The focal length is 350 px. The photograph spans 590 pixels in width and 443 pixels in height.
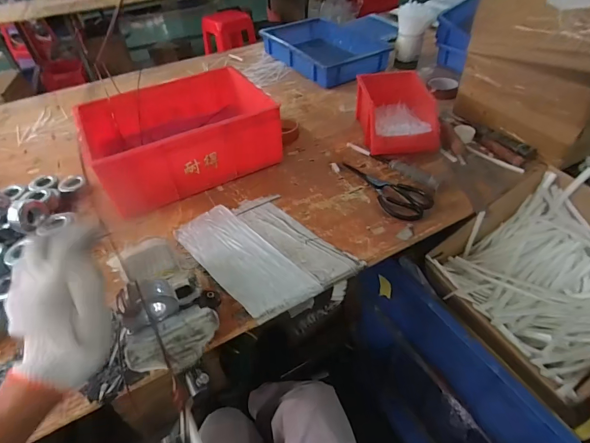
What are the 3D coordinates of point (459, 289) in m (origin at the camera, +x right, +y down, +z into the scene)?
(0.300, 0.124, 0.646)

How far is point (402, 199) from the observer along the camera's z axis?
0.728 m

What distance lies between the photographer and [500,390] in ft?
1.860

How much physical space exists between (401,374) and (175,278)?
2.260 ft

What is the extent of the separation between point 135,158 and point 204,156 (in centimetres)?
14.0

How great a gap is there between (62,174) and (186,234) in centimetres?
44.7

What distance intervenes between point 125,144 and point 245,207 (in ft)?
1.154

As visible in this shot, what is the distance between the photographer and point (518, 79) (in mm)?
779

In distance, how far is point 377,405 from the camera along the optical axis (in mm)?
1116

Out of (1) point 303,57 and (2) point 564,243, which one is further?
(1) point 303,57

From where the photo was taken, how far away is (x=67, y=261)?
316 millimetres

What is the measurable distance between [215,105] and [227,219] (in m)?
0.443

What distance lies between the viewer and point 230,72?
3.126ft

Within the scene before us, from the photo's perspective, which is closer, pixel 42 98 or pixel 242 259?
pixel 242 259

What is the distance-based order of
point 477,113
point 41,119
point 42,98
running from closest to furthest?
point 477,113 < point 41,119 < point 42,98

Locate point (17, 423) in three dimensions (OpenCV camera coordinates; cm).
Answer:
(-23.6, 17.2, 29.5)

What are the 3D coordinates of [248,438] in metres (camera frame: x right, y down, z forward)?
(-0.081, 0.375, 0.605)

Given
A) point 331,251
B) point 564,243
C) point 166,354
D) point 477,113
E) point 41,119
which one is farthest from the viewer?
point 41,119

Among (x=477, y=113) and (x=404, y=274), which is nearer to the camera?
(x=404, y=274)

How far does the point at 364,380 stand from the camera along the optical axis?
3.790ft

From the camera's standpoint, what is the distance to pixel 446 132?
0.869 metres

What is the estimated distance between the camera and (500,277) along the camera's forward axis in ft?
2.342

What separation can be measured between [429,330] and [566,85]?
544 mm
